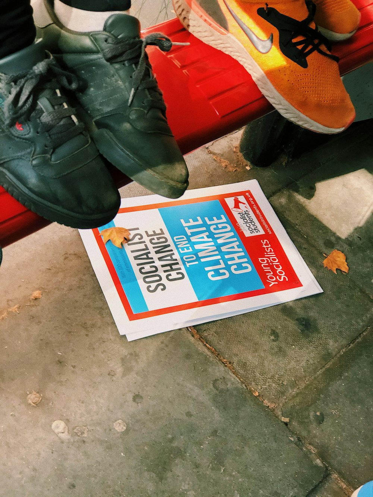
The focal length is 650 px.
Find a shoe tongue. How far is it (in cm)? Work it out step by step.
Pixel: (123, 26)
Edges: (105, 22), (139, 30)
Size in pixels = sqrt((139 - 105)^2 + (30 - 22)^2) = 35 px
Real size: about 5.5 cm
Distance from the camera = focal length * real size / size in pixels = 650 * 5.5 / 35 = 102.1 cm
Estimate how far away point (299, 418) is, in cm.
129.5
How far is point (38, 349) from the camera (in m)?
1.281
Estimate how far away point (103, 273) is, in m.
1.368
